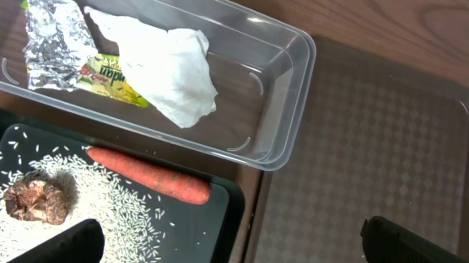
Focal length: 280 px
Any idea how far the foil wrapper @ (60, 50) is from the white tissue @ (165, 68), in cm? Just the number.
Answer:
11.0
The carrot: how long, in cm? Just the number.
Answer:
13.5
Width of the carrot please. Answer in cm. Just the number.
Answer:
2.2
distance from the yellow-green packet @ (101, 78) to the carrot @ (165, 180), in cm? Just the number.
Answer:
12.9
